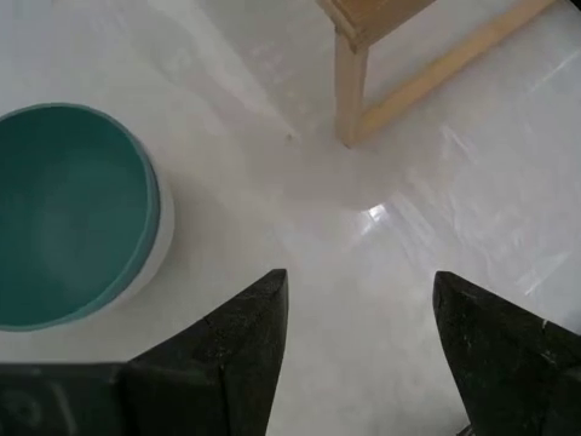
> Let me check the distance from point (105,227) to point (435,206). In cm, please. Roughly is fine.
26cm
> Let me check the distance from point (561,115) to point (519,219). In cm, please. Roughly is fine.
10cm
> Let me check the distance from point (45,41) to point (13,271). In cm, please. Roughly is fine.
26cm
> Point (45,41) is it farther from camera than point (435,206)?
yes
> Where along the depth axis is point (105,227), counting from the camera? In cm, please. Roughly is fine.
31cm
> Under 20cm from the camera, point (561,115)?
no
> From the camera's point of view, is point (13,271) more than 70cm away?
no
